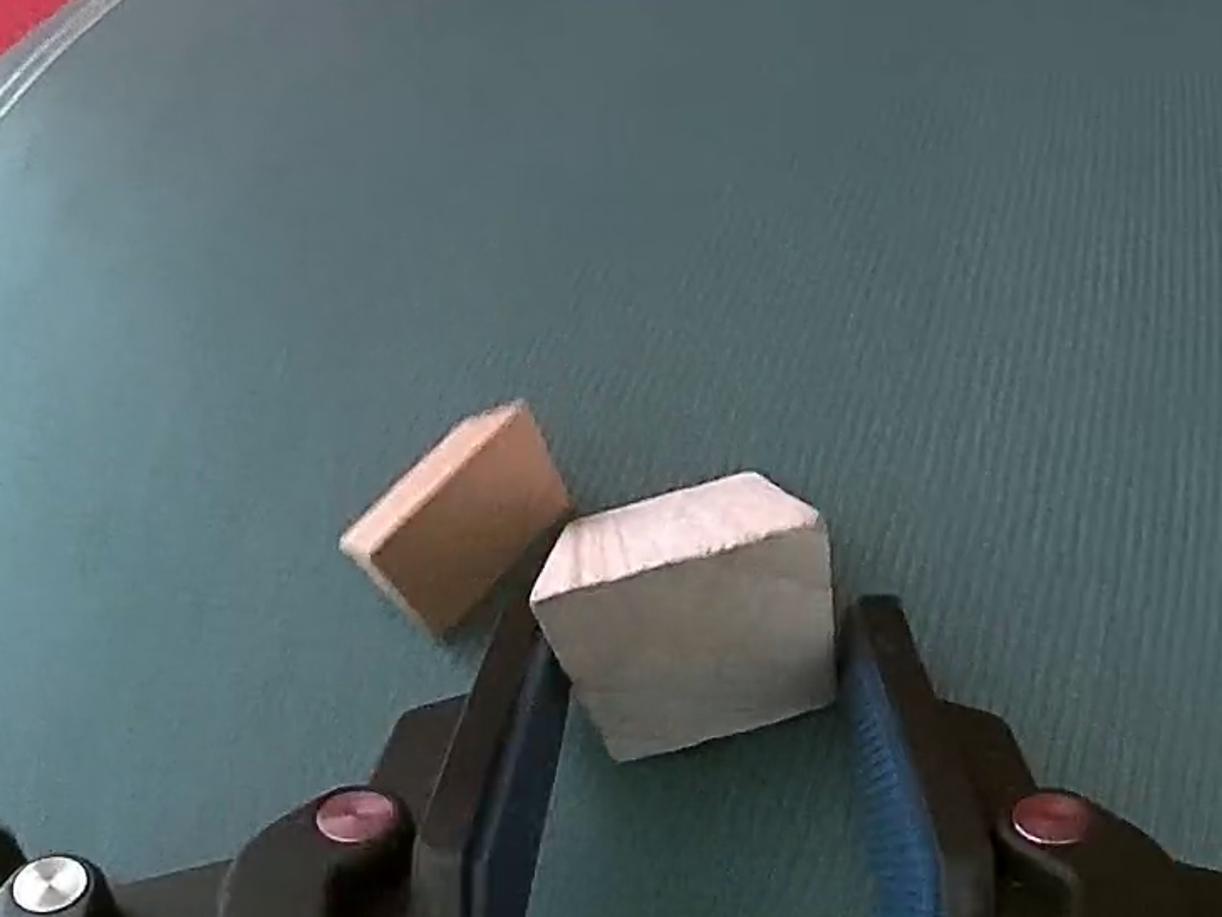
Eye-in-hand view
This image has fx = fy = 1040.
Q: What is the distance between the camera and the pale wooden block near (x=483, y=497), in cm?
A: 13.9
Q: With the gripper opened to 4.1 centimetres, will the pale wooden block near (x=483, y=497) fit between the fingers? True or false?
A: True.
